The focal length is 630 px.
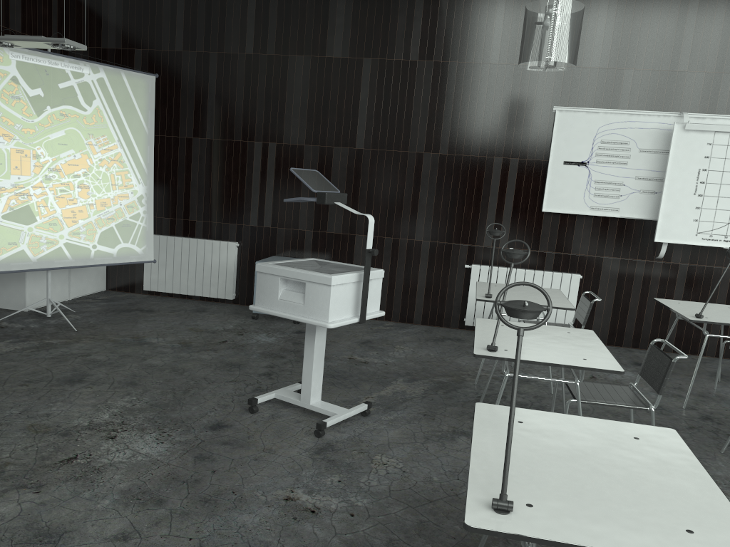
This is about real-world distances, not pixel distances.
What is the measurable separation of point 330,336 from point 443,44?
9.96ft

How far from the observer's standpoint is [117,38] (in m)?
6.75

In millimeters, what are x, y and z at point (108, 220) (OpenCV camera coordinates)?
(-2358, -487, 5801)

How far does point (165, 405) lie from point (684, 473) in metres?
2.94

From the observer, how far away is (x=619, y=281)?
613 cm

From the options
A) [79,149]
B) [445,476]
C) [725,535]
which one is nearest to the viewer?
[725,535]

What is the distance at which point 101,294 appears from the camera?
273 inches

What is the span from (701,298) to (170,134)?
221 inches

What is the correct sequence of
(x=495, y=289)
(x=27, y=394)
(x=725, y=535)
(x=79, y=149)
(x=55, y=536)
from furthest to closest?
(x=79, y=149)
(x=495, y=289)
(x=27, y=394)
(x=55, y=536)
(x=725, y=535)

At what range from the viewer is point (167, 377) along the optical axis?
4376mm

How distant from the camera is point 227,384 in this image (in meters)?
4.32

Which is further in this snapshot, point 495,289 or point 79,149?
point 79,149

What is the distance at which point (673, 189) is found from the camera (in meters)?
5.72

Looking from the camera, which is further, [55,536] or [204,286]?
[204,286]

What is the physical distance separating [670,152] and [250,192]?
161 inches

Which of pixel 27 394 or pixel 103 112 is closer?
pixel 27 394

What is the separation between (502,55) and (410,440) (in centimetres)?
406

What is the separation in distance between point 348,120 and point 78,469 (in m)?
4.38

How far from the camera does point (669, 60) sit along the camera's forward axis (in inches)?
228

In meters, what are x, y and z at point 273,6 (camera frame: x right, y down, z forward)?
(-0.93, -2.72, 6.43)

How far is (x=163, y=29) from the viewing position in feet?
21.8

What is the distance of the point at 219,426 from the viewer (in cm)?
360

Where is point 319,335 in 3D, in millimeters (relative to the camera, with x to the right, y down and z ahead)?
(-273, 366, 3747)
